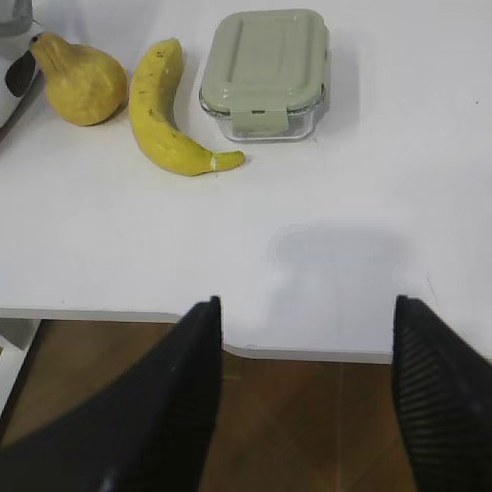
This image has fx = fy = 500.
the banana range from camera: 430 millimetres
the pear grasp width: 67 millimetres
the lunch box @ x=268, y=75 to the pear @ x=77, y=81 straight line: 171 millimetres
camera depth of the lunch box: 418 millimetres
